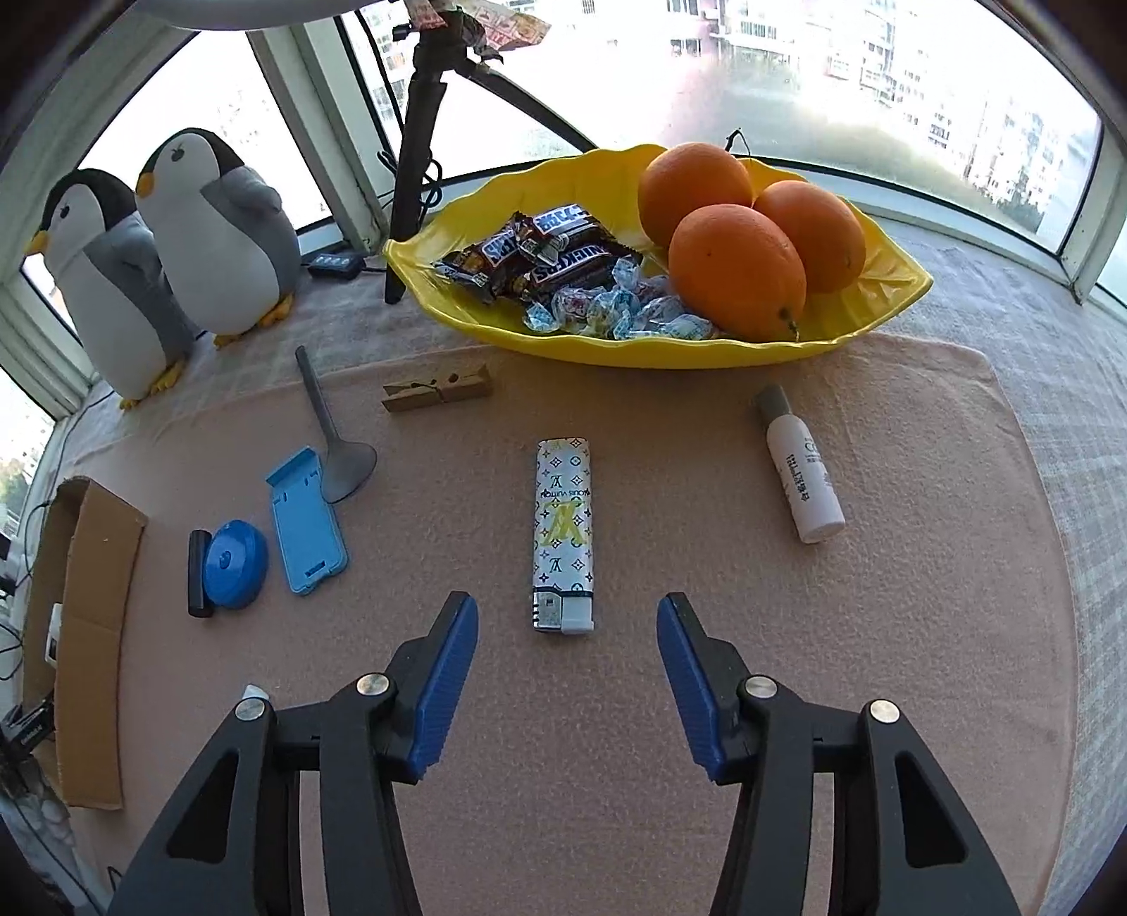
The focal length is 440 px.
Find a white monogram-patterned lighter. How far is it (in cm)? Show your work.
Position in the image: (561, 533)
Opposite edges: (534, 536), (591, 536)
Span in the image = 591 - 534 = 57 px
Actual span ~ 2.2 cm
Distance from the camera = focal length * actual span / span in the image = 440 * 2.2 / 57 = 17.0 cm
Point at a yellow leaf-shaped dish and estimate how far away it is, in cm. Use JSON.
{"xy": [600, 180], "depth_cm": 25.4}
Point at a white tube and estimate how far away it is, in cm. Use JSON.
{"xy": [804, 475], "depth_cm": 15.8}
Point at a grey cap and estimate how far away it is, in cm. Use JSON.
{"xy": [773, 402], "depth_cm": 18.1}
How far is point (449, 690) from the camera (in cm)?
8.6
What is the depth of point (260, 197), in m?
0.215
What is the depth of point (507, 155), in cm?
29.9
